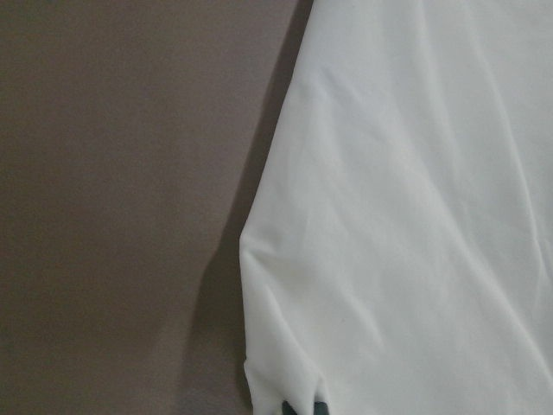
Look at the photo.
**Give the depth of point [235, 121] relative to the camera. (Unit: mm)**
~179 millimetres

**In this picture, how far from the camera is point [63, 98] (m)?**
~0.151 metres

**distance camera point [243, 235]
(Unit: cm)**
~17.5 centimetres

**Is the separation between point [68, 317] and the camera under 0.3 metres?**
yes

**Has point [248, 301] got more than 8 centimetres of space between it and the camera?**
yes

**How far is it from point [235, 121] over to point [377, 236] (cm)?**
~9.2 centimetres

